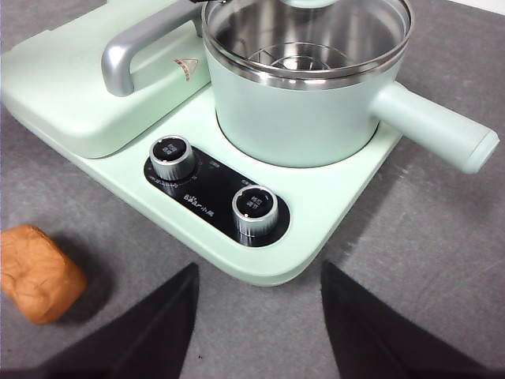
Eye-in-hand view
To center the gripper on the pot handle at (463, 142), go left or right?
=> right
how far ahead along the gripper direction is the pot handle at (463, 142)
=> around 11.7 centimetres
